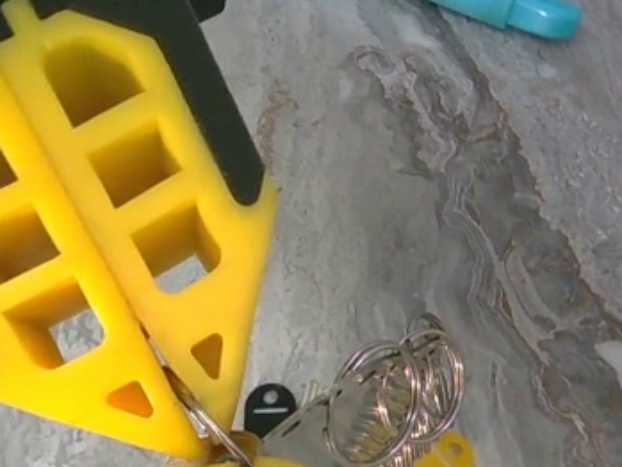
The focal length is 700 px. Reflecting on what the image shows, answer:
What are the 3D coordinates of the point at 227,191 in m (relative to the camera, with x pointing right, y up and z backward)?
(-0.011, 0.006, -0.094)

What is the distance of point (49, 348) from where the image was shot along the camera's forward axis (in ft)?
0.316

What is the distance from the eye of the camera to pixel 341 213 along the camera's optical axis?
352 millimetres

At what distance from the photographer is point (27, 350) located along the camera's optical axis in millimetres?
87

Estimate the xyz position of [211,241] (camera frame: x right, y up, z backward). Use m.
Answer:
(-0.014, -0.001, -0.096)

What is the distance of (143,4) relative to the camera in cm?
8.8

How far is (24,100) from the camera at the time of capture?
0.083 meters

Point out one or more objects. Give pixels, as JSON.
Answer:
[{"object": "ring", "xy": [392, 391]}]

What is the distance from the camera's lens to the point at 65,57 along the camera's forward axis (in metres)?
0.087

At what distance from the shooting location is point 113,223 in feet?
0.291

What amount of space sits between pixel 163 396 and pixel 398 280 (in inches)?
9.59

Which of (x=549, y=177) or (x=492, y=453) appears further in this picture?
(x=549, y=177)

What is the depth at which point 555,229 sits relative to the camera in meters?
0.347

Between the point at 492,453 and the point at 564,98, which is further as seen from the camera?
the point at 564,98

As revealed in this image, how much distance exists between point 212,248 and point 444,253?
0.252 meters

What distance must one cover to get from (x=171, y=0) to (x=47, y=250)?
0.039m

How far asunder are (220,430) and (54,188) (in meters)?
0.040
